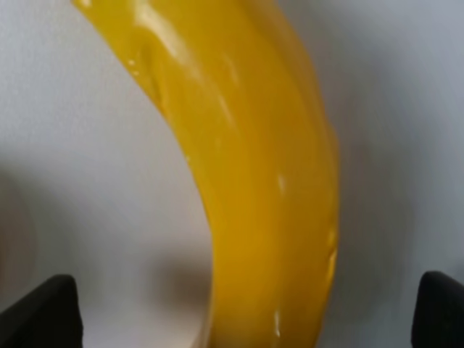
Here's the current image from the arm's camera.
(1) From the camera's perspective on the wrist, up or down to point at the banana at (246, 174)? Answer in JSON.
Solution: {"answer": "up"}
